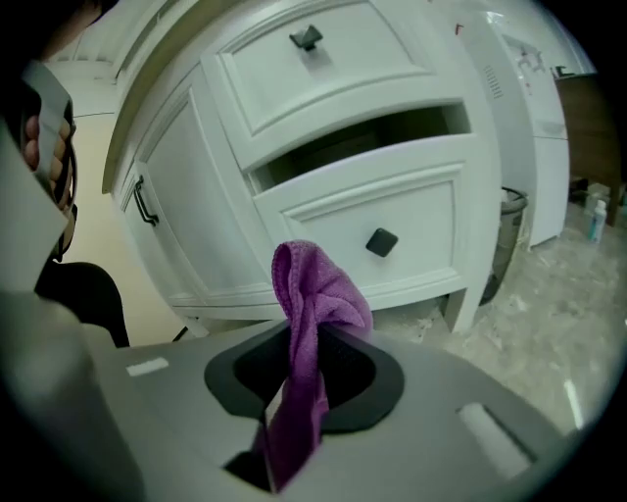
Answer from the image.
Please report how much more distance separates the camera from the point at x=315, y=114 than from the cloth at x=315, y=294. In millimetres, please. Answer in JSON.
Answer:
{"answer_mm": 30}
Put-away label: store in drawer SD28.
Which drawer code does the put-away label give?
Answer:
SD28
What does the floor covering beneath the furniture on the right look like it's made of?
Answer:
Marble-look tile or stone
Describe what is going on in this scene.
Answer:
A gripper is in front of a white cabinet with dark hardware, and a purple cloth is at the gripper. One of the cabinet's drawers is partly open. To the right there is a bin and a white appliance-like unit on a shiny, pale patterned floor.
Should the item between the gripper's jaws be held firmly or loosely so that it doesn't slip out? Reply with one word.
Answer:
Firmly
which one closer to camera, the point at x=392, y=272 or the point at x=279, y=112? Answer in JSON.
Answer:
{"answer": "point at x=279, y=112"}
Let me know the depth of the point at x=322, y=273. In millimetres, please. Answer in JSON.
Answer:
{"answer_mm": 103}
